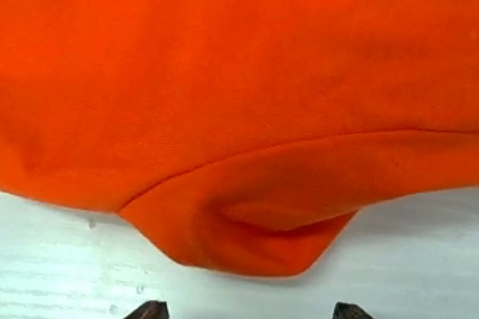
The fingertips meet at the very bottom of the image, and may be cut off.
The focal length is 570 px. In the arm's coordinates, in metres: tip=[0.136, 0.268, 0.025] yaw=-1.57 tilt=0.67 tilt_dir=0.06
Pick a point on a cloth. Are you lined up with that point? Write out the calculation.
Cloth: pixel (225, 36)
Where the gripper would land if it went straight down: (254, 287)
Offset right in the image ≈ -0.005 m
Offset up in the image ≈ 0.071 m
Image right, in the arm's axes = (cos(yaw), sin(yaw)) = (cos(-1.57), sin(-1.57)) = (0.001, -1.000)
Image up, in the arm's axes = (-sin(yaw), cos(yaw)) = (1.000, 0.001)
Move = offset right * image right + offset up * image up = -0.005 * (0.001, -1.000) + 0.071 * (1.000, 0.001) = (0.071, 0.005) m
Target = tip + move = (0.136, 0.268) + (0.071, 0.005) = (0.207, 0.273) m
Distance to move = sqrt(0.071^2 + 0.005^2) = 0.071 m
Lined up (within 0.02 m)? 0.071 >= 0.02, so no
